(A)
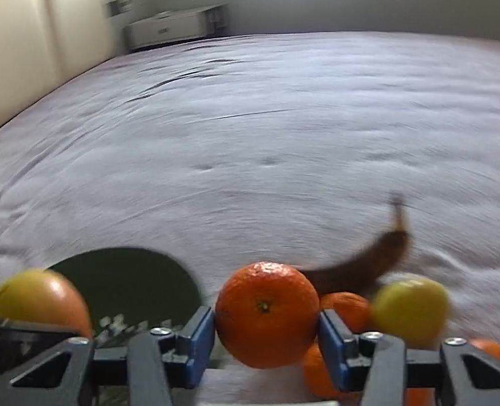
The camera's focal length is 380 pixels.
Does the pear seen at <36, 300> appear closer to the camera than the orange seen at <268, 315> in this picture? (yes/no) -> No
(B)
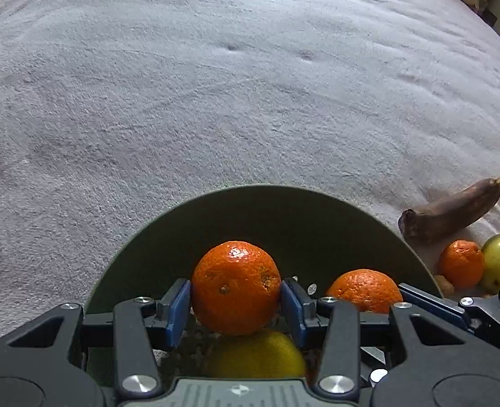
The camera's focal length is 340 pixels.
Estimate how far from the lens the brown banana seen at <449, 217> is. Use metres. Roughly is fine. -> 0.27m
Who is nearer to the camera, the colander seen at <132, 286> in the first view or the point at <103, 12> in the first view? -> The colander seen at <132, 286> in the first view
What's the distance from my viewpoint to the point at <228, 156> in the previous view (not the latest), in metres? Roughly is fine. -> 0.63m
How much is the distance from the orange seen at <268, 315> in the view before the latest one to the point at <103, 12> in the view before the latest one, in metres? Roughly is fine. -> 1.96m
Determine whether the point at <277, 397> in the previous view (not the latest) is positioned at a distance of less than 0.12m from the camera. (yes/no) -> No
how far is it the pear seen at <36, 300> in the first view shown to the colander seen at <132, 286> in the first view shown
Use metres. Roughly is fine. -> 0.19m
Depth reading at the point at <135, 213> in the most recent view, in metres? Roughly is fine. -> 0.25m
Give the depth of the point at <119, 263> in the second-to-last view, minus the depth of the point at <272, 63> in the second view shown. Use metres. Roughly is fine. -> -0.06m
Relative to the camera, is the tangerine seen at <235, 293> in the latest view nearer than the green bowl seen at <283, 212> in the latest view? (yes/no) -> Yes
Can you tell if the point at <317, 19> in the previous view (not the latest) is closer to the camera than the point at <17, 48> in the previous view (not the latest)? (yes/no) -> No
